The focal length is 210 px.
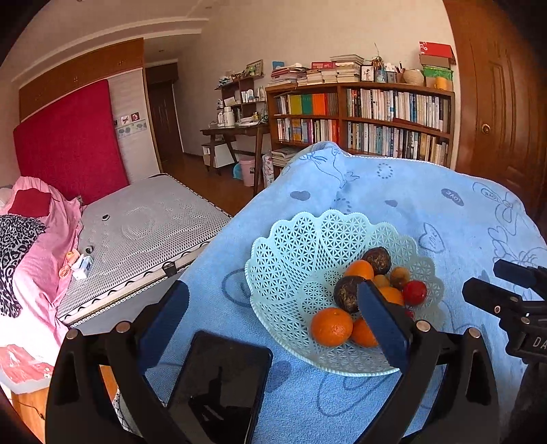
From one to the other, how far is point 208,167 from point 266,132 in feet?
5.13

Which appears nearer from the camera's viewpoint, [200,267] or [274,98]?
[200,267]

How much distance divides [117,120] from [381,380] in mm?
3813

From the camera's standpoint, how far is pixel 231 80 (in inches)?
87.40

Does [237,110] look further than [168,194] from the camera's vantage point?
Yes

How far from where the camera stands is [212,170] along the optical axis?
315.1 cm

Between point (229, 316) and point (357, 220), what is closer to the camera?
point (229, 316)

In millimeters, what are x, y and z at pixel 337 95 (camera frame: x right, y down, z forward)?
(508, -986, 1346)

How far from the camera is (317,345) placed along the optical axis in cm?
16.8

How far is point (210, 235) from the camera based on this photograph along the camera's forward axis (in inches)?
40.03

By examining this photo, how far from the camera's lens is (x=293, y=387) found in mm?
145

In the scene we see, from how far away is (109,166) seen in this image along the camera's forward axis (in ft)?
7.46

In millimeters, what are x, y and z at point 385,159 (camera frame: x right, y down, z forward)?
(341, -192, 544)

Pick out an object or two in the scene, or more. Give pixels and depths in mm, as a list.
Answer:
- phone (218, 386): 139 mm

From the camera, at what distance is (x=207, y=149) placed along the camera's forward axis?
10.087ft

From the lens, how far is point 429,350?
0.05 m

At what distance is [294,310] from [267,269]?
0.178 ft

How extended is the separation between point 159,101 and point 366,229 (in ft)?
19.11
